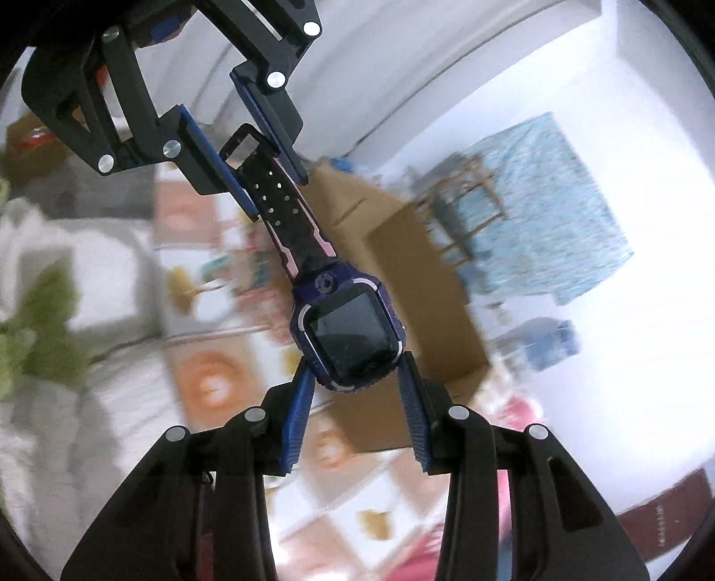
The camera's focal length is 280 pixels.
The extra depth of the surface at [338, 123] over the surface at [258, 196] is 1.30 m.
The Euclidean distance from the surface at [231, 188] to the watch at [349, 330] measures 0.09 m.
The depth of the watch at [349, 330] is 0.11 m.
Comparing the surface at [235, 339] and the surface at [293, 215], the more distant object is the surface at [235, 339].
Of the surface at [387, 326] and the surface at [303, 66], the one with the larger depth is the surface at [303, 66].
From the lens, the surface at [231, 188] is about 0.12 m away.
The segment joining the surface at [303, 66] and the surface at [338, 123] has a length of 0.50 m.
